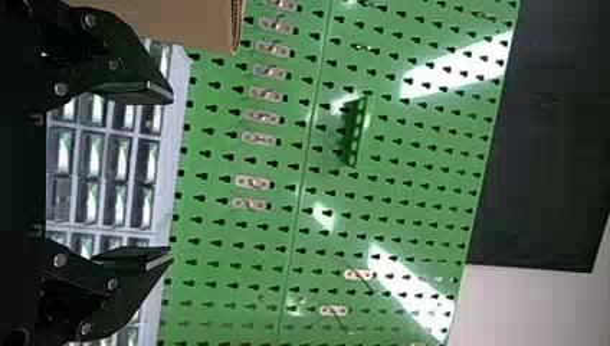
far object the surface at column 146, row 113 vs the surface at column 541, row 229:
the surface at column 541, row 229
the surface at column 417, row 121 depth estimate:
76.3 cm
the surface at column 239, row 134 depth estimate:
66.4 cm
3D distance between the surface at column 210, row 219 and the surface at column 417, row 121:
54.0 cm
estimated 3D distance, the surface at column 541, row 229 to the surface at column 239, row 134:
98.7 cm
